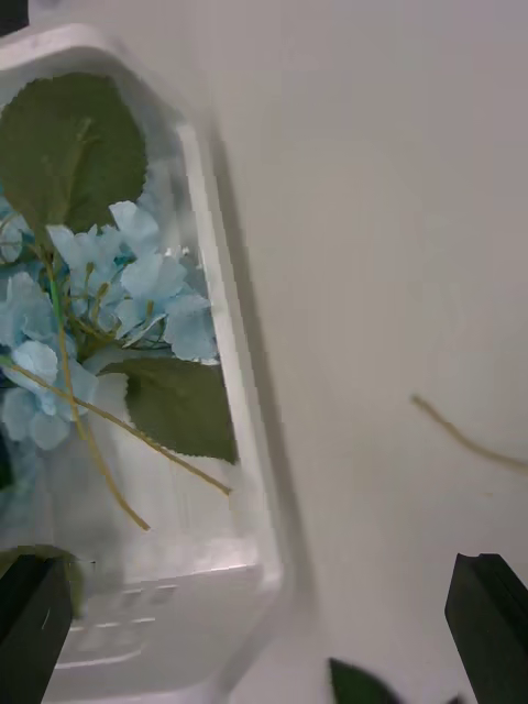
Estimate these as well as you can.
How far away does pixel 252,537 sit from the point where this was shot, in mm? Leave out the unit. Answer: 311
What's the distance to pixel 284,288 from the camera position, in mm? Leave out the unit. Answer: 329
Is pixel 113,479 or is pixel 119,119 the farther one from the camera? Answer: pixel 113,479
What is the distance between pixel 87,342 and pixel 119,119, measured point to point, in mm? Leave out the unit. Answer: 146
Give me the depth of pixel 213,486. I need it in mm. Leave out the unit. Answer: 322
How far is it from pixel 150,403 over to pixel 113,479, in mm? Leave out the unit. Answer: 72
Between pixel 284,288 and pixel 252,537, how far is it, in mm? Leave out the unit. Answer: 185
